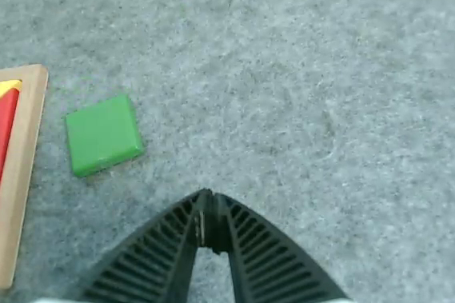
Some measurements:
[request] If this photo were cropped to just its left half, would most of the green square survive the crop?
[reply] yes
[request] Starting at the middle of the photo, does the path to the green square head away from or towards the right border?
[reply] away from
